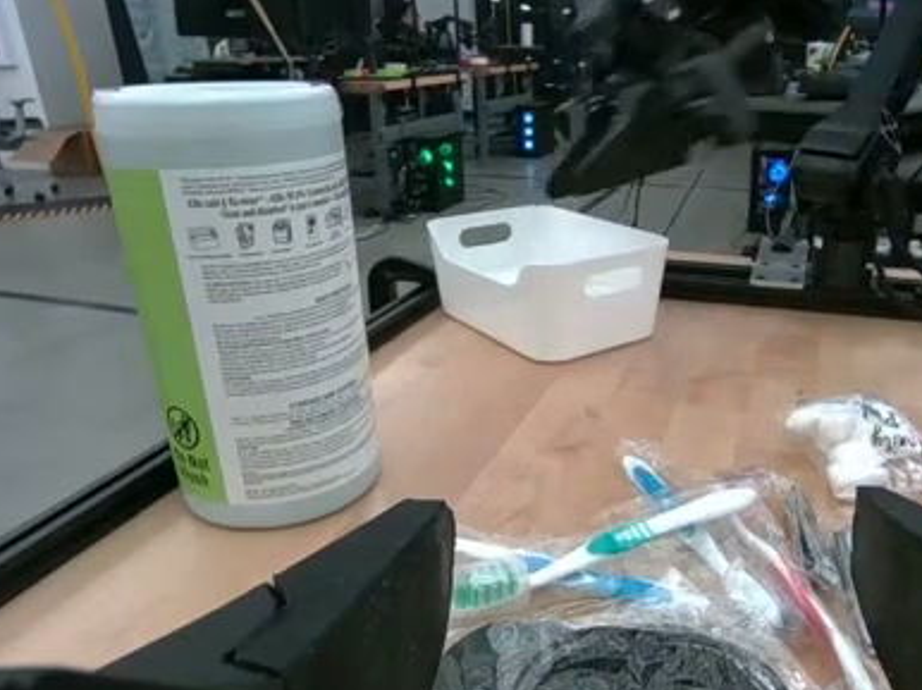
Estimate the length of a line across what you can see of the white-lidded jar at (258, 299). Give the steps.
True size: about 10.1 cm
Edge pixels: (139, 314), (359, 288)
Size in pixels = sqrt((359 - 139)^2 + (314 - 288)^2) = 222 px
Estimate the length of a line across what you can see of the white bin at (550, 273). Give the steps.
True size: about 19.5 cm
Edge pixels: (436, 264), (655, 302)
Size in pixels = sqrt((655 - 436)^2 + (302 - 264)^2) = 222 px
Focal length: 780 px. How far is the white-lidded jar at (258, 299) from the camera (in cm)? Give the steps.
Distance = focal length * true size / size in pixels = 780 * 10.1 / 222 = 35.5 cm
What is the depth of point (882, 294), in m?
0.703
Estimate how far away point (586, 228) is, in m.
0.706
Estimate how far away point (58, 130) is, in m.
5.001
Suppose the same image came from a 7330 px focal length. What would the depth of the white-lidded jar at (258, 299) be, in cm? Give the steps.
Distance = focal length * true size / size in pixels = 7330 * 10.1 / 222 = 333.5 cm
